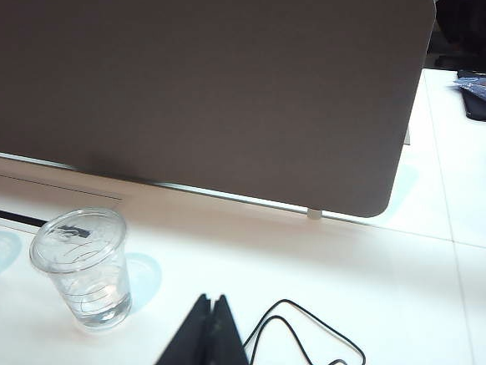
the taller cup separation from fingertips (inches)	12.9
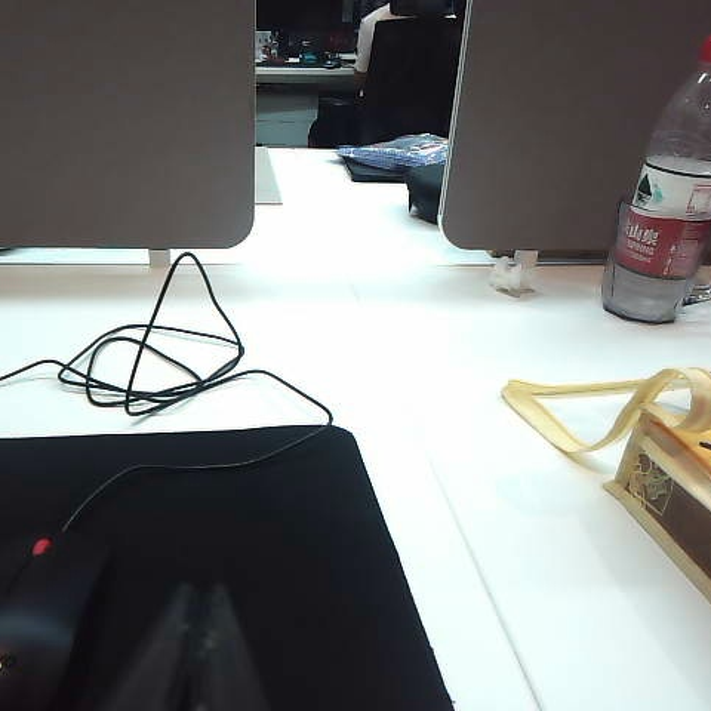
the yellow strap @ (702,399) separation from fingertips (inches)	13.0
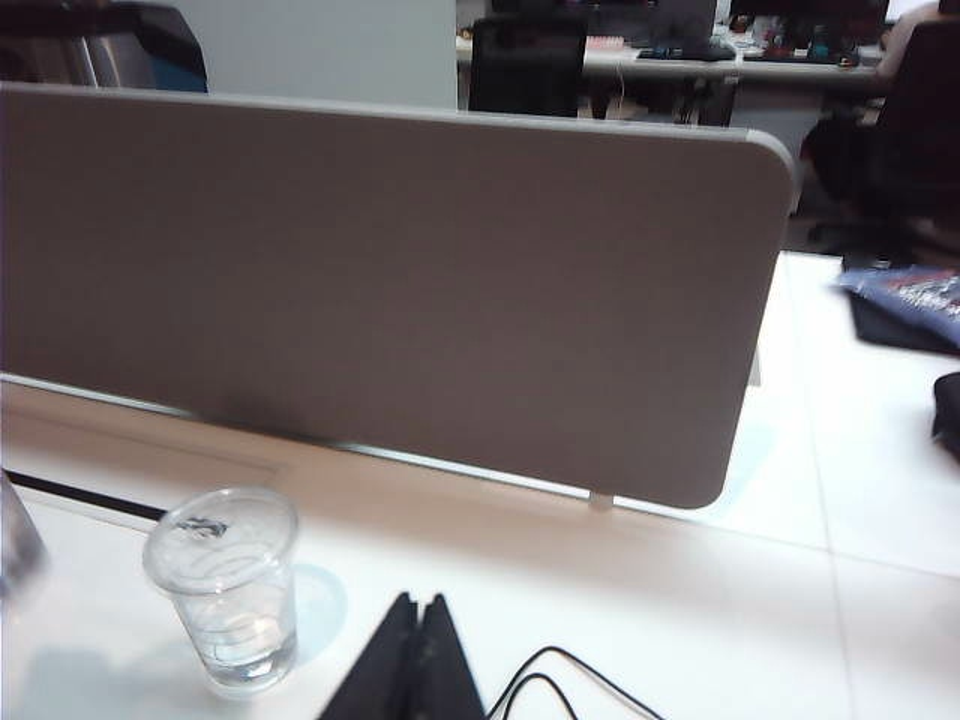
the labelled cup separation from fingertips (inches)	14.7
